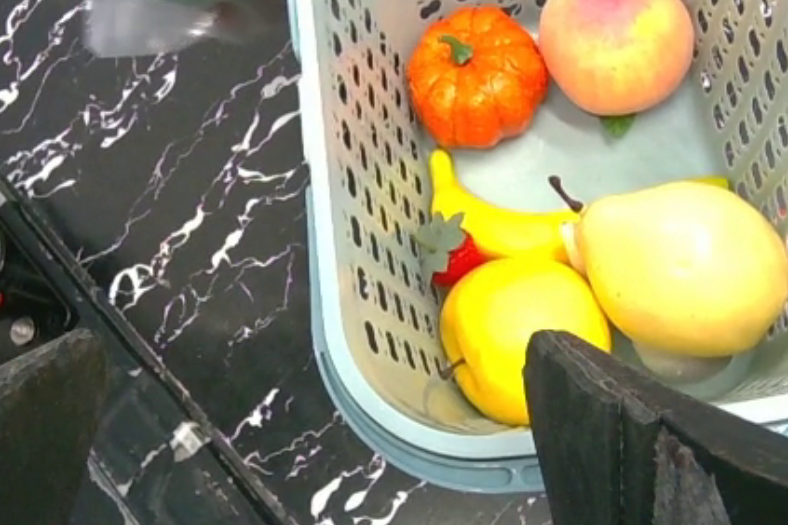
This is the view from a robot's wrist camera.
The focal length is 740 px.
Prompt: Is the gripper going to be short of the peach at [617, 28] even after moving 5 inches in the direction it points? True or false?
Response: true

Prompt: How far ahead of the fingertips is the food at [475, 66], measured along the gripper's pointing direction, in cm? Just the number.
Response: 25.1

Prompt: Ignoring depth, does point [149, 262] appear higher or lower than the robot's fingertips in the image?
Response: higher

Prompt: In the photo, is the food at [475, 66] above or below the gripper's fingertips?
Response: above

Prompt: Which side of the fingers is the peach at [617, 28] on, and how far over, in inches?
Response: 5.6 right

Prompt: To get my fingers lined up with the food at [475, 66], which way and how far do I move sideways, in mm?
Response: 78 right

